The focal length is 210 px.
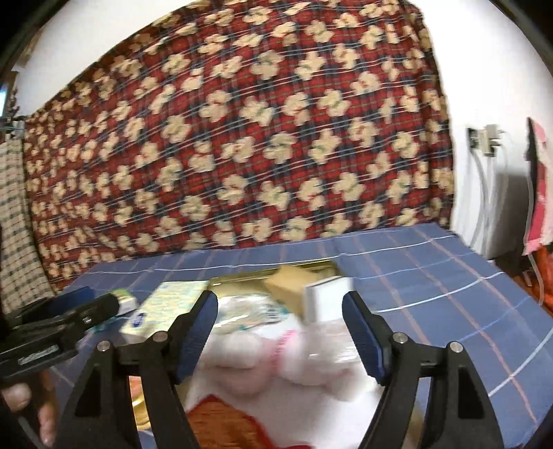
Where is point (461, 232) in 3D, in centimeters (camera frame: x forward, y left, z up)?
(52.0, -61.9, 1.7)

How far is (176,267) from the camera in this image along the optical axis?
0.486 meters

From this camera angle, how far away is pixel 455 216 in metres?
0.498

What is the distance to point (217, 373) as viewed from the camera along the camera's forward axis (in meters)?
0.170

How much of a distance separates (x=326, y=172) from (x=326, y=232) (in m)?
0.153

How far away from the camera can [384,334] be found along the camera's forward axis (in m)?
0.074

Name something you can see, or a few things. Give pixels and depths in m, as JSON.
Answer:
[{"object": "small white box", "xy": [325, 297], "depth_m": 0.223}, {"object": "tan block", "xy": [290, 280], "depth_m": 0.265}]

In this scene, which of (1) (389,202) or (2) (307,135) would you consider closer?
(2) (307,135)

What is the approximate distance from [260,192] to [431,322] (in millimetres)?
441

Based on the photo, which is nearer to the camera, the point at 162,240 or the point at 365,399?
the point at 365,399

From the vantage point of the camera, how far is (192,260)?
50.8 centimetres

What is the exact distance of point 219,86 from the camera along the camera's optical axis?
1.248ft

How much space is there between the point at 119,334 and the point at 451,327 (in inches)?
20.23

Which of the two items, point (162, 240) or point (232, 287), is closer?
point (232, 287)

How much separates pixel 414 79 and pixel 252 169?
20.51 inches

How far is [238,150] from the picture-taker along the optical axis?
454 mm

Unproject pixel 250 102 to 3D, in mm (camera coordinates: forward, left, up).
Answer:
(408, 64, 307)

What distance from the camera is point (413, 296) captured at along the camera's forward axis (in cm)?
27.2
